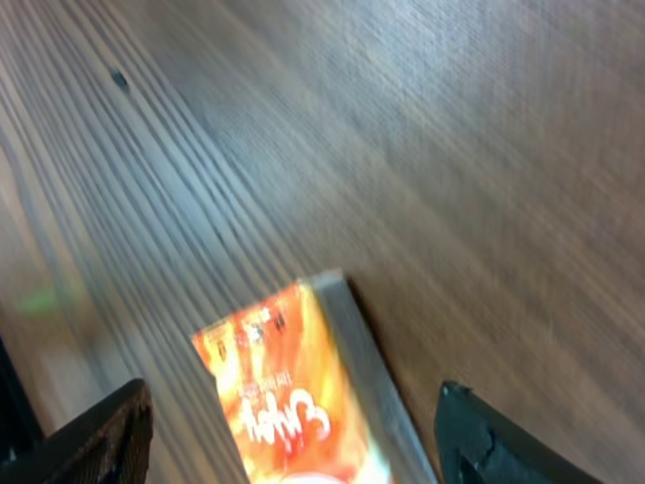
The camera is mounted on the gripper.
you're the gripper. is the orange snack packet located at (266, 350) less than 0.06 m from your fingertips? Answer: Yes.
